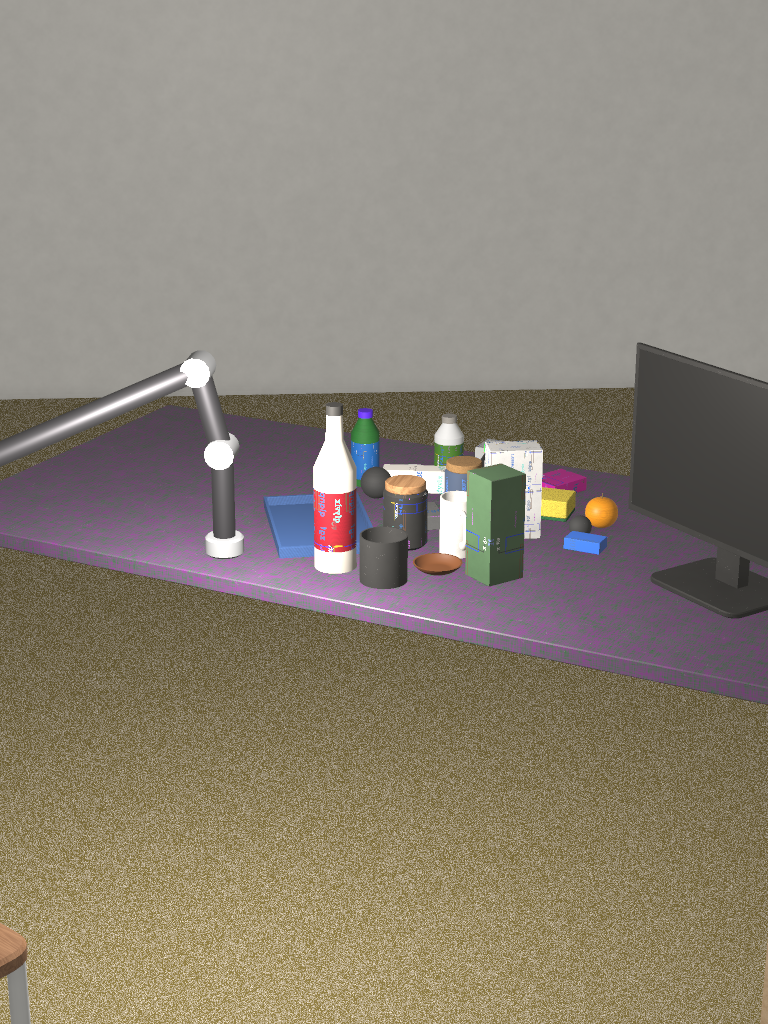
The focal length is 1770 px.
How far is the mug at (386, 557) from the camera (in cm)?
308.8
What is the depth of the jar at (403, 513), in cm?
321.8
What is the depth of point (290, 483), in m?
3.609
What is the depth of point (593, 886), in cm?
350.2
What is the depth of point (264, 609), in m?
4.811
